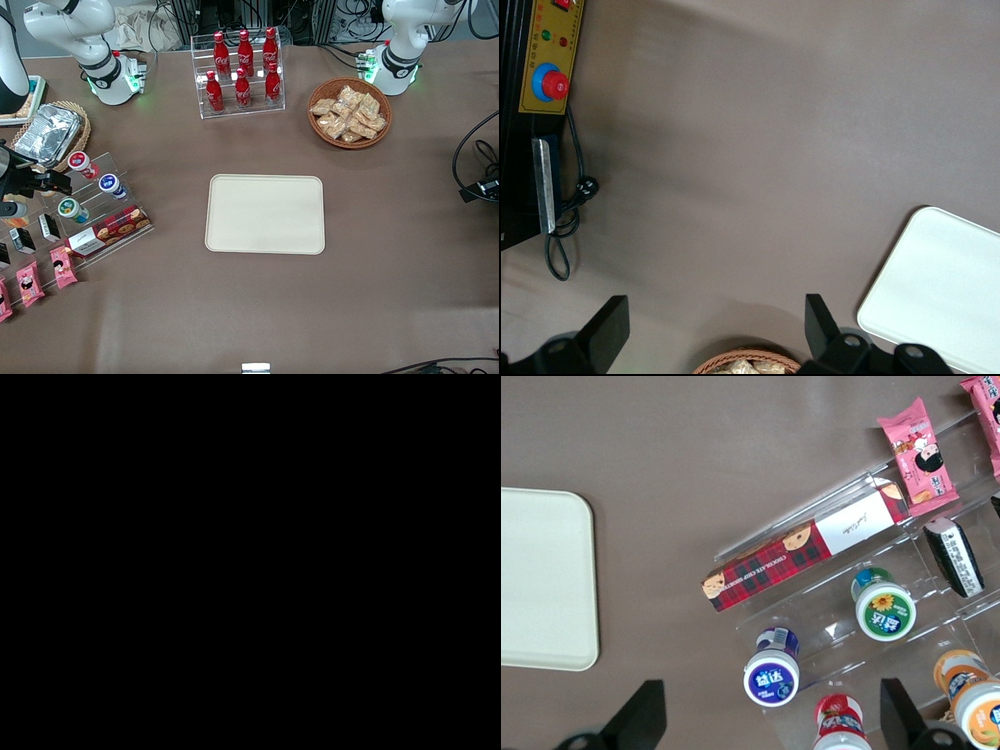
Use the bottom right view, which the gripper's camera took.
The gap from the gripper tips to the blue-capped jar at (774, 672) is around 215mm.
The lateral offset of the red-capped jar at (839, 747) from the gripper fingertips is 43mm right.
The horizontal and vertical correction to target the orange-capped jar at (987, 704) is 159mm right and 82mm down.
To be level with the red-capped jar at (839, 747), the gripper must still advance 137mm.
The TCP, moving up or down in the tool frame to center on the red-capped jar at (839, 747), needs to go 125mm down.
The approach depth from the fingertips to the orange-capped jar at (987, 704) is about 128mm.
